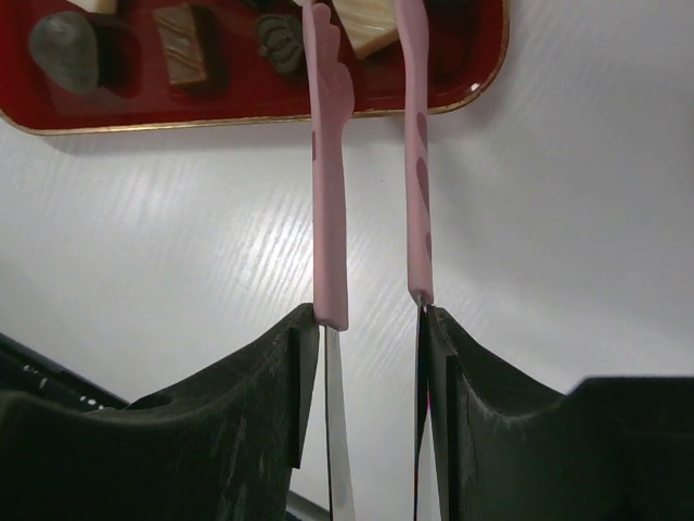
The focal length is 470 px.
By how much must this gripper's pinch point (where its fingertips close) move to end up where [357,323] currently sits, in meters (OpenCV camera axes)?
(-0.002, 0.015, 0.097)

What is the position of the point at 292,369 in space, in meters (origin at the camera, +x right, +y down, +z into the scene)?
(-0.012, 0.025, 0.108)

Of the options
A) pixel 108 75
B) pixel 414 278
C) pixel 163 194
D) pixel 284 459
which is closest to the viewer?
pixel 284 459

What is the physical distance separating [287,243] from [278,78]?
0.257 ft

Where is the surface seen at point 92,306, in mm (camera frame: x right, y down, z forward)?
(-141, 26, 276)

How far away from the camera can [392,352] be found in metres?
0.246

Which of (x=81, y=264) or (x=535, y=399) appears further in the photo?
(x=81, y=264)

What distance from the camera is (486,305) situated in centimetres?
22.9

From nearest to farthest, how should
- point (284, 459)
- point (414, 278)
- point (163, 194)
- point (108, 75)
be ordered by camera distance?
1. point (284, 459)
2. point (414, 278)
3. point (108, 75)
4. point (163, 194)

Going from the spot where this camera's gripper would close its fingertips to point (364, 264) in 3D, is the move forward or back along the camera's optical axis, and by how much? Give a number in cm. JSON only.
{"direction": "forward", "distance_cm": 8.8}

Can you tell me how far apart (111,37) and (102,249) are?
10.7 centimetres

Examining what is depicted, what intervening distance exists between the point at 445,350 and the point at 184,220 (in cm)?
18.7

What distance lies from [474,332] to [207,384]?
0.173 metres

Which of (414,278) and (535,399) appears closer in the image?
(535,399)

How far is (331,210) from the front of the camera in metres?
0.153

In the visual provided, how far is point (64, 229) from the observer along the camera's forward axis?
0.874 feet

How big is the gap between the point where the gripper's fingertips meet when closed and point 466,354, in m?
0.055

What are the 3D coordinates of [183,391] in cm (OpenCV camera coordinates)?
(-2.8, 2.3, 8.5)

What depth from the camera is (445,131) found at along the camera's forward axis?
21.3 cm

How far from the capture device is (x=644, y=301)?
0.213 metres

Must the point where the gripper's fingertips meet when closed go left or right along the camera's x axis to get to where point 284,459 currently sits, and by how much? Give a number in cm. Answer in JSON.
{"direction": "left", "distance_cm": 2.1}

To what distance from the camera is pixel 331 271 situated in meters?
0.151

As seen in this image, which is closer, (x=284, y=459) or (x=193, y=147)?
(x=284, y=459)

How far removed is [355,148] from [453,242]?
0.214 feet

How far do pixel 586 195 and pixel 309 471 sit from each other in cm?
21.3

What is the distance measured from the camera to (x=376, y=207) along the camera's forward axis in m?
0.228

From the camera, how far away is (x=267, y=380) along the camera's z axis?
0.294 feet
